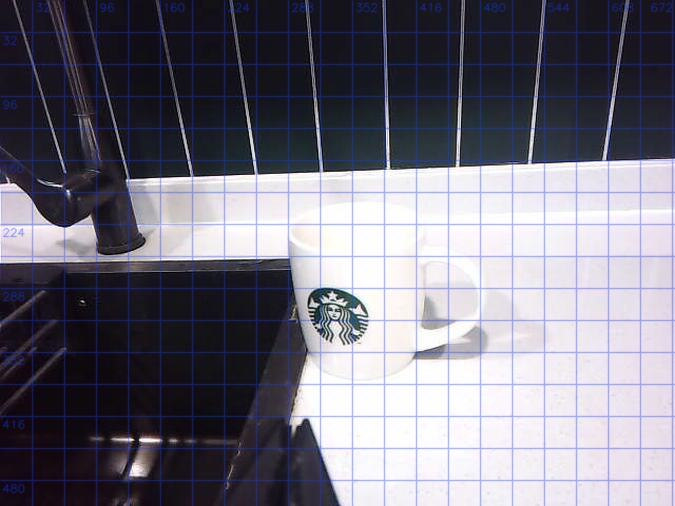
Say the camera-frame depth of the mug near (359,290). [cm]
approximately 27.1 cm
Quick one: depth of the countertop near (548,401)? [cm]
approximately 27.7 cm
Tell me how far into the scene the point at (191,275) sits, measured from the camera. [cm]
approximately 44.8 cm
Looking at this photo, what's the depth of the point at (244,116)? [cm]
approximately 53.7 cm
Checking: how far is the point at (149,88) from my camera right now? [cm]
approximately 53.3 cm
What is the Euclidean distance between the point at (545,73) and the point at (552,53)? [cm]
approximately 1.9 cm
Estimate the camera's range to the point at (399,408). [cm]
approximately 27.8 cm
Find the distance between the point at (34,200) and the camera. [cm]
approximately 42.7 cm
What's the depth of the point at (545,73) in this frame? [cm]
approximately 49.1 cm
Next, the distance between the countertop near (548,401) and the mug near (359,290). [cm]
approximately 12.6 cm
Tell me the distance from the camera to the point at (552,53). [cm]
approximately 48.3 cm
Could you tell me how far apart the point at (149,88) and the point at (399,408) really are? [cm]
approximately 44.7 cm
